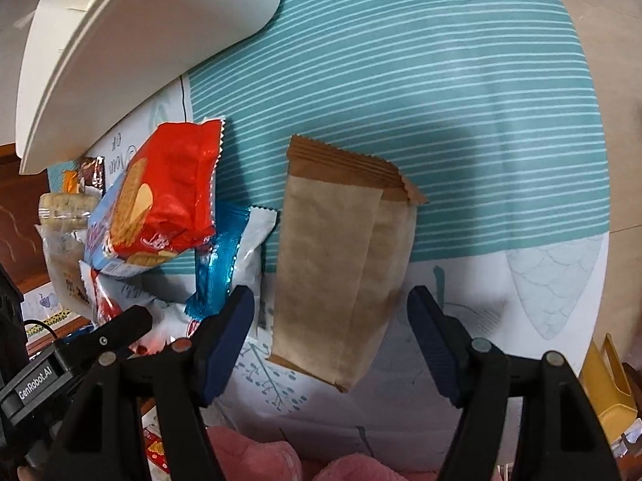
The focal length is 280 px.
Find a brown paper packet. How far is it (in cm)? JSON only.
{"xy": [348, 212], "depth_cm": 11.3}
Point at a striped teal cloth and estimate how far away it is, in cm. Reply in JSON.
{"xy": [421, 41], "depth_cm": 9.7}
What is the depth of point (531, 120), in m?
0.09
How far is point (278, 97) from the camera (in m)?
0.12
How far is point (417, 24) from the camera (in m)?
0.09
